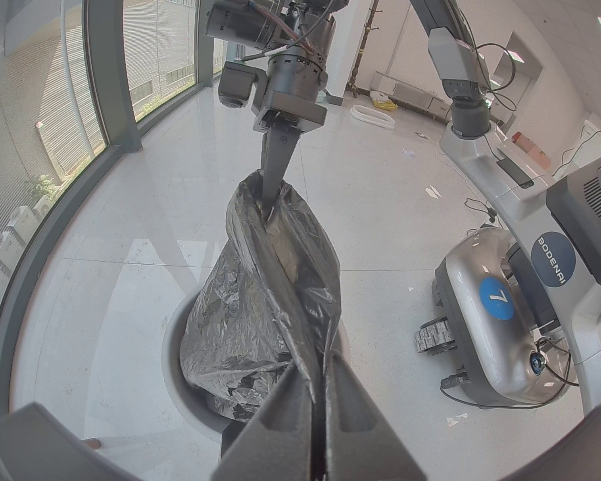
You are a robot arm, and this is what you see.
Give the depth of pixel x=196, y=190 relative to the camera.
77.0 cm

Distance of pixel x=493, y=260 from the lens?
39.2 cm

Work out how far pixel x=465, y=326 is from the camera's viewpoint.
31.9 cm

Report the depth value at pixel x=399, y=395.
39.6 cm

